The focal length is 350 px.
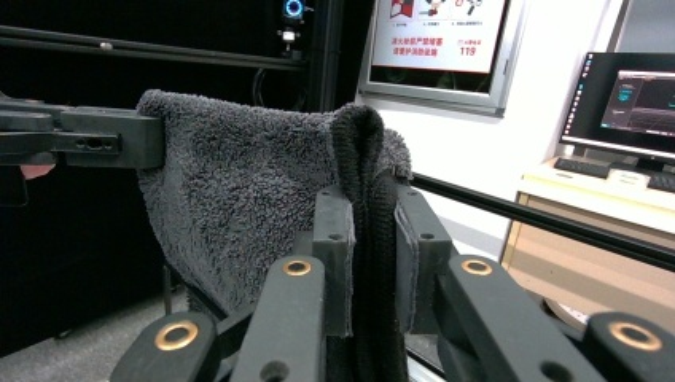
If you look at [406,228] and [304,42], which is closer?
[406,228]

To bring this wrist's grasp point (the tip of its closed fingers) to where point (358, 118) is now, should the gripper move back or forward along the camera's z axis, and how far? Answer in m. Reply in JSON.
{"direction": "back", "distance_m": 0.019}

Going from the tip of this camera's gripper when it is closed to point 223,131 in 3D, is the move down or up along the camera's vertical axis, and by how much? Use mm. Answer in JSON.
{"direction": "up", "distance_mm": 32}

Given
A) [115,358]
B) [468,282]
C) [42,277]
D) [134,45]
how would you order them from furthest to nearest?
[115,358]
[42,277]
[134,45]
[468,282]

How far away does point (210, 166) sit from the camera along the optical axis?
154 mm

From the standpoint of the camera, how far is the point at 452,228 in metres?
1.382

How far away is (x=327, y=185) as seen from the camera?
115 mm

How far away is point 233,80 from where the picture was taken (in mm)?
1230

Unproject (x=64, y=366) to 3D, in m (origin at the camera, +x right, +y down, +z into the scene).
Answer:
(-0.909, 0.589, 1.147)

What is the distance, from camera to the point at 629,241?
0.764 meters

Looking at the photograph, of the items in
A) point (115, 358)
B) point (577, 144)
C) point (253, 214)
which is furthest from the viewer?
point (577, 144)

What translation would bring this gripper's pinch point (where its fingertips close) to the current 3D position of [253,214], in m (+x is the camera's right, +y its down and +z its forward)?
(-0.041, 0.002, 0.021)

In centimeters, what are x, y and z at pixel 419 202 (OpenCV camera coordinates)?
(2.2, 0.3, 9.4)

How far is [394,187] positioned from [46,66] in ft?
3.539

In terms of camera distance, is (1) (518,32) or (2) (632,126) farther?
(2) (632,126)

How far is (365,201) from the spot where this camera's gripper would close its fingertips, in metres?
0.017

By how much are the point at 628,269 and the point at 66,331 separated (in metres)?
1.830

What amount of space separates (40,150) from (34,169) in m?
0.037

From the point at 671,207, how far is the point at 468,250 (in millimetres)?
600

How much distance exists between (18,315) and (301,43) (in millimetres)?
1265

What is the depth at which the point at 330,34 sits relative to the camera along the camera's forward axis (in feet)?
4.145

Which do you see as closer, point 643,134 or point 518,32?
point 518,32

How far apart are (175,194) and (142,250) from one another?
1251mm

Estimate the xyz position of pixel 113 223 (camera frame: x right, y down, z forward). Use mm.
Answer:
(-724, 107, 1116)

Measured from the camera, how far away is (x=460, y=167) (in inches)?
51.53

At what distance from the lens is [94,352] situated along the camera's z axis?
1222mm

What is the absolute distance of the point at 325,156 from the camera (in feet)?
0.362
